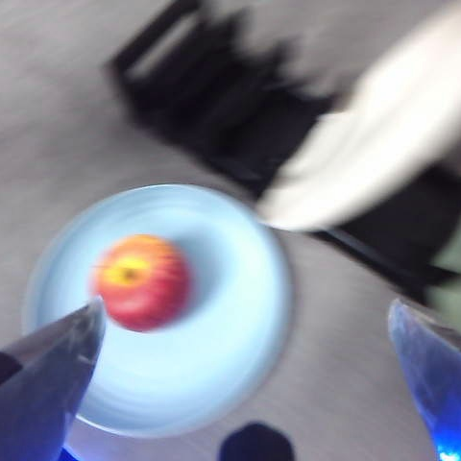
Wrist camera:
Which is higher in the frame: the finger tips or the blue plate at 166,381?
In the frame, the finger tips appear higher than the blue plate at 166,381.

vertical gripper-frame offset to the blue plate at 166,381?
0.158 m down relative to the gripper axis.

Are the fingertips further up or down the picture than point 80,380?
The fingertips are further up in the picture.

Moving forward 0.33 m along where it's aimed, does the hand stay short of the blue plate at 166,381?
nope

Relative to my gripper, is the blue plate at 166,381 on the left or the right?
The answer is left.

